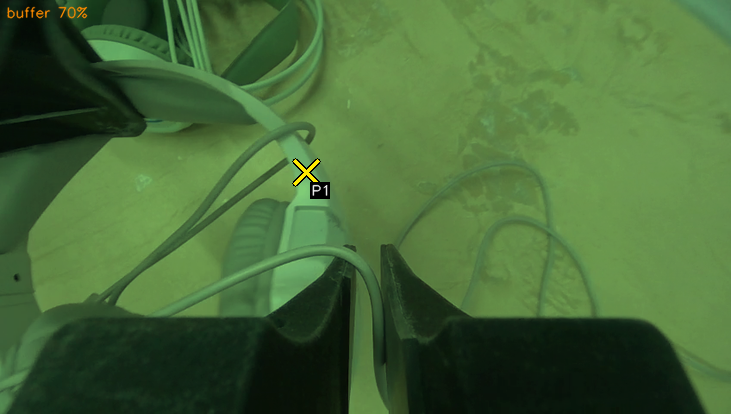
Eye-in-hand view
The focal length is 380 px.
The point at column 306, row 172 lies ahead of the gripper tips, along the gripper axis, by 4 centimetres.
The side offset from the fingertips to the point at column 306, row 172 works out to 3 centimetres to the left.
